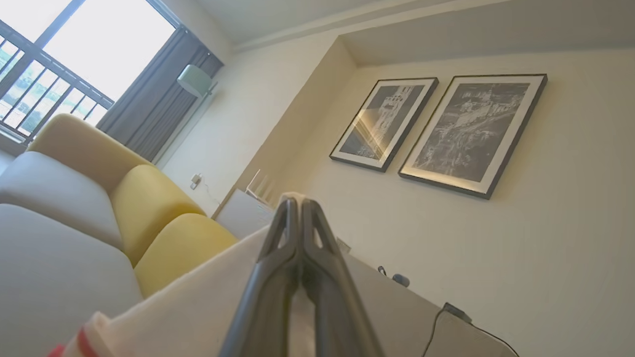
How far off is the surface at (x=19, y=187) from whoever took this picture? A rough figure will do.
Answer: approx. 1.2 m
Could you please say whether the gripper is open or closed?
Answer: It looks closed.
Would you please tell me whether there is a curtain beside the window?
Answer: Yes, there is.
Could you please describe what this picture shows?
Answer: A tilted view of a bright room with a grey and yellow sofa, a window with a dark curtain, and framed pictures on a pale wall, with gripper fingers in the foreground.
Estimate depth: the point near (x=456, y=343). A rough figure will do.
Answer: approx. 0.8 m
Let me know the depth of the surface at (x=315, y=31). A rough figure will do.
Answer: approx. 2.5 m
